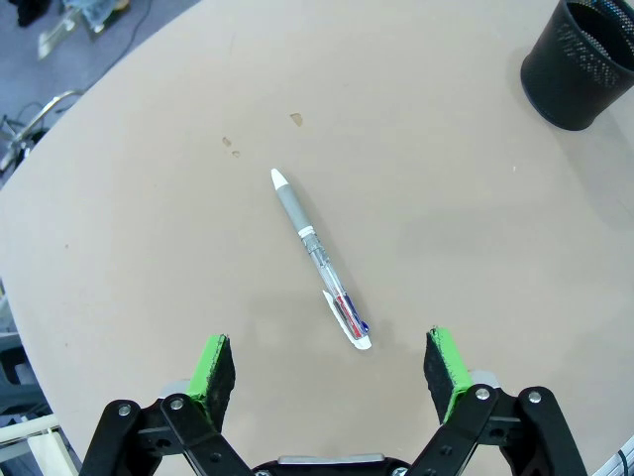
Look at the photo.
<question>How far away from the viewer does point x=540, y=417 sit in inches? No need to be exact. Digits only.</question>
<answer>3</answer>
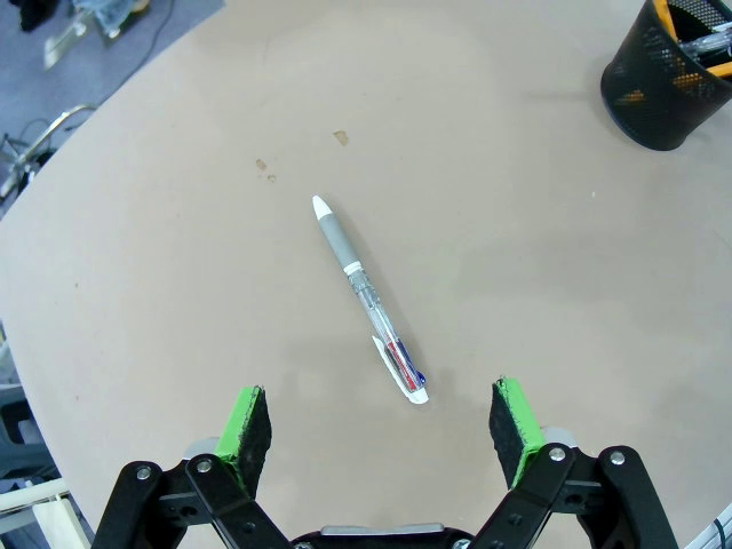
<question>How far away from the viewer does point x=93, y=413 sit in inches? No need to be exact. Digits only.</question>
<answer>11</answer>
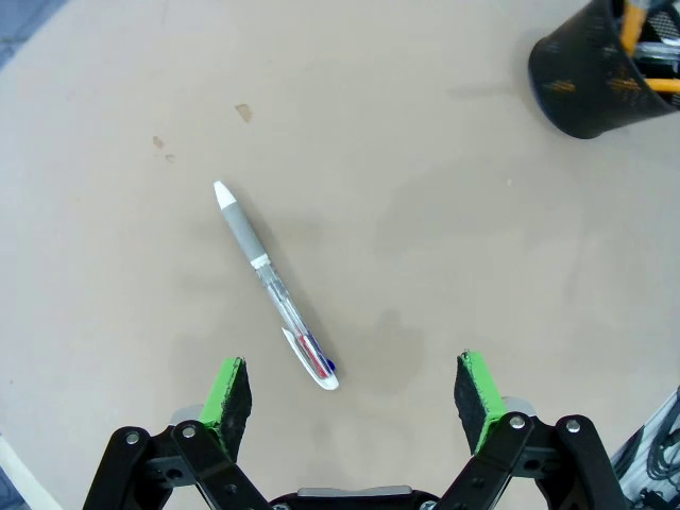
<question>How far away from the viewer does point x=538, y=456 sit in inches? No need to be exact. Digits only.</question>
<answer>3</answer>
